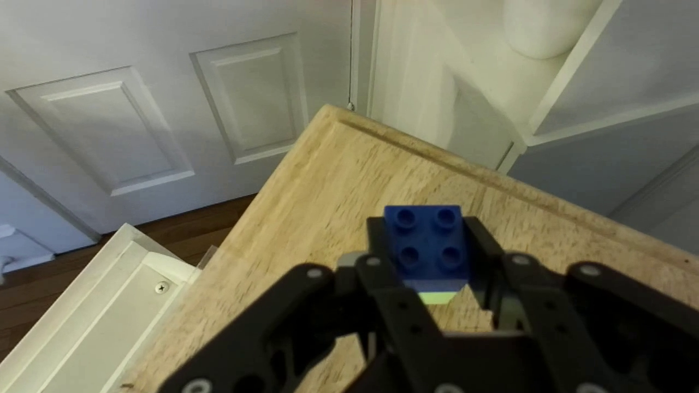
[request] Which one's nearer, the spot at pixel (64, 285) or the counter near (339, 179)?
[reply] counter near (339, 179)
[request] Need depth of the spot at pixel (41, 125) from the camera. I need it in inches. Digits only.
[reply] 29.3
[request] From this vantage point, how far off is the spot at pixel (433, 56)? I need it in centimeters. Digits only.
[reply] 45.3
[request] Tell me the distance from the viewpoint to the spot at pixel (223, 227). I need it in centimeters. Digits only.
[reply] 108.0
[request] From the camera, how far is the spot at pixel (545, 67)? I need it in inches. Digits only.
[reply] 14.1
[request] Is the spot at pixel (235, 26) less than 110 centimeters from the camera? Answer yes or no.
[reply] yes
